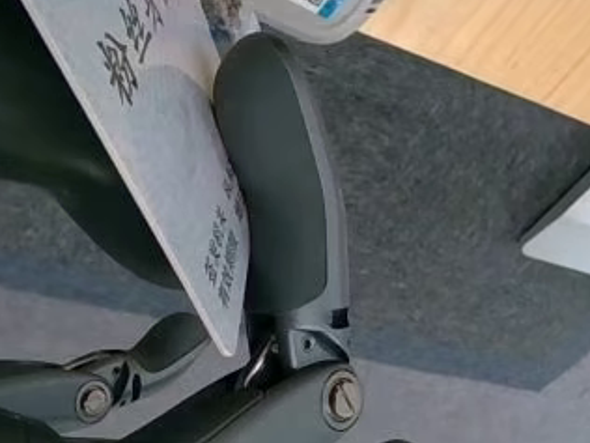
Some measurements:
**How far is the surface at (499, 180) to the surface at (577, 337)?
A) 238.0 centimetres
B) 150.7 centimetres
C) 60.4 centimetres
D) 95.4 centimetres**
C) 60.4 centimetres

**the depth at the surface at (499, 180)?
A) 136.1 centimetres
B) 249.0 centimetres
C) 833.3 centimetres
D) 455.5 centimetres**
A) 136.1 centimetres

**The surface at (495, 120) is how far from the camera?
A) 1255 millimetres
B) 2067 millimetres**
A) 1255 millimetres

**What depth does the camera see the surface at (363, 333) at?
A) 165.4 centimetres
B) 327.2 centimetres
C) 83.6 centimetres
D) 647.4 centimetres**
A) 165.4 centimetres

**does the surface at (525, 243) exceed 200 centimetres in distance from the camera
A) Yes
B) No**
B) No

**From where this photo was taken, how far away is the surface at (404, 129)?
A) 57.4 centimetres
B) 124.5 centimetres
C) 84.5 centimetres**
B) 124.5 centimetres

